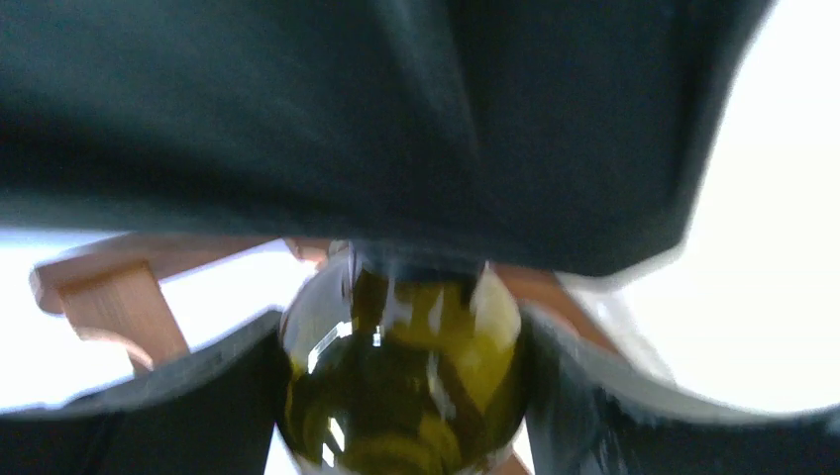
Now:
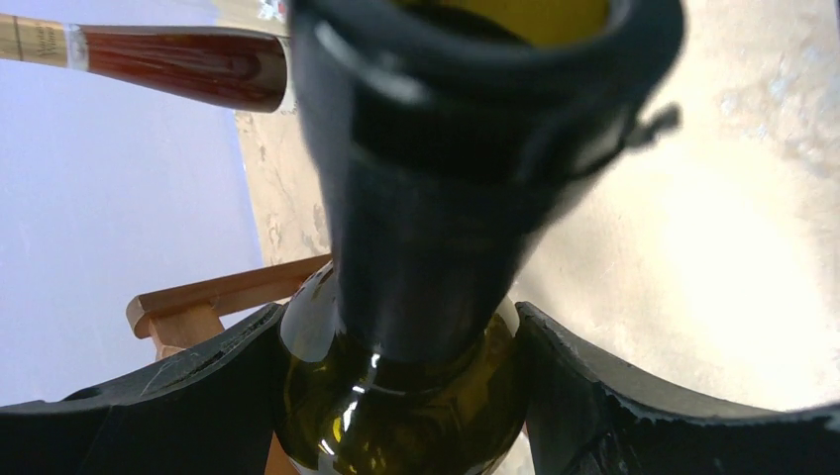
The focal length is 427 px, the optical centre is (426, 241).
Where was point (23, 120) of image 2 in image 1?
out of view
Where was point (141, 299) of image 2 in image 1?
[41, 271]
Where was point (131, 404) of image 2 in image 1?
on the gripper
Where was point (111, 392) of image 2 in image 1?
on the gripper
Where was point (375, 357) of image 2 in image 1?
moved
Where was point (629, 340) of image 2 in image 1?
[752, 293]
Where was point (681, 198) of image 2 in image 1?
out of view
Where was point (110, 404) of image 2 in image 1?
on the gripper
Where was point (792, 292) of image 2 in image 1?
out of view
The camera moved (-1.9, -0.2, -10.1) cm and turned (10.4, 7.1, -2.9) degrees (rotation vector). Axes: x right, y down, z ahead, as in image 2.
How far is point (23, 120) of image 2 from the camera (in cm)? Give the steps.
In image 1: out of view, so can't triangulate
Depth ≈ 51.8 cm
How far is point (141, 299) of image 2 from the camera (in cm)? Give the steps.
In image 1: (41, 271)
Lens distortion: small
Corrected for the turn = (41, 271) rotated by (-10.4, -7.1, 2.9) degrees = (-84, 336)
Shift in x = -84 - 141 = -225 px
Pixels from centre = -84 - 426 = -510 px
Depth = (focal length * move right - pixels from centre * move ahead) / shift = (427 * (-1.9) - (-510) * (-10.1)) / (-225) = (-811.3 - 5151) / (-225) = -5962.3 / (-225) = 26.5 cm
